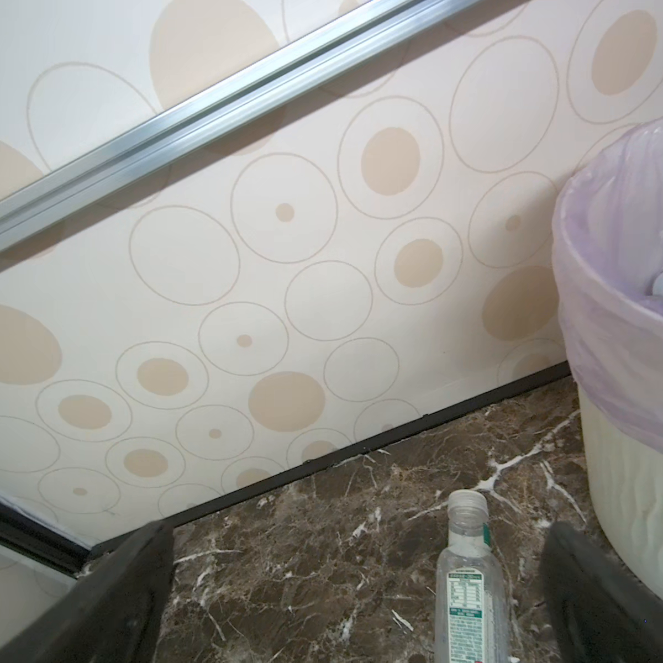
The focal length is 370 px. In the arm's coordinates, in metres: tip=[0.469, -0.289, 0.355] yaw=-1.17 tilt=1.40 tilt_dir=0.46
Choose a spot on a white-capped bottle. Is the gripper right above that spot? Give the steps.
White-capped bottle: pixel (466, 579)
Where the gripper would land: below the picture
Offset right in the picture ≈ 0.006 m
Offset up in the picture ≈ 0.090 m
Picture right, in the arm's axes = (cos(yaw), sin(yaw)) = (cos(-1.17), sin(-1.17)) = (0.390, -0.921)
Picture up, in the arm's axes = (-sin(yaw), cos(yaw)) = (0.921, 0.390)
Move = offset right * picture right + offset up * picture up = 0.006 * (0.390, -0.921) + 0.090 * (0.921, 0.390) = (0.085, 0.030) m
New position = tip + move = (0.469, -0.289) + (0.085, 0.030) = (0.554, -0.259) m
Distance to move = sqrt(0.085^2 + 0.030^2) = 0.090 m
Lined up (within 0.02 m)? 0.090 >= 0.02, so no
